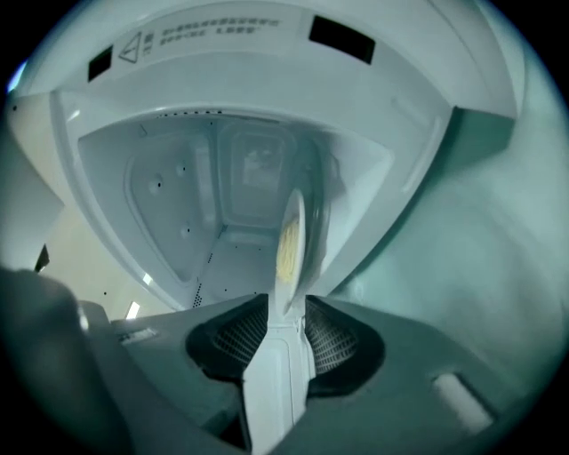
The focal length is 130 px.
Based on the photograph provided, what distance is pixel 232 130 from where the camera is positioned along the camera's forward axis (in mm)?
215

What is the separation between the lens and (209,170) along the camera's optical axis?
0.807ft

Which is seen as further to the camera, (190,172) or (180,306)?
(190,172)

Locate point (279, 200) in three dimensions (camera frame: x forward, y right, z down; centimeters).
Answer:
(32.4, -1.6, -6.9)

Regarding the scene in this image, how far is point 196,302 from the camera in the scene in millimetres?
194

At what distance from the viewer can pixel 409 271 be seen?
7.6cm

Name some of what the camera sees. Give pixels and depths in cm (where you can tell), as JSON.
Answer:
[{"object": "white plate", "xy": [300, 233]}, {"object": "white microwave", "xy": [179, 195], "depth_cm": 18.5}]

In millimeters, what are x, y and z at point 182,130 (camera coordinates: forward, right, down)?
(149, -159, -152)

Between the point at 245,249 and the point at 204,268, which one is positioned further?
the point at 245,249

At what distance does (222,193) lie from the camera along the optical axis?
0.993ft

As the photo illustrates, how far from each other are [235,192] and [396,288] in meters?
0.337

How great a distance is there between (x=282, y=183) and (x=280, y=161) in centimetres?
5.0

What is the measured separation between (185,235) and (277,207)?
8.50 inches

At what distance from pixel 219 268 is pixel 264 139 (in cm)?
28.5

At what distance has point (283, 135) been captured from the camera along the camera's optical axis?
0.226 meters

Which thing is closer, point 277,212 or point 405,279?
point 405,279

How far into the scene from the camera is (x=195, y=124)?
0.545 ft

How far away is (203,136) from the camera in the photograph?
0.195 meters
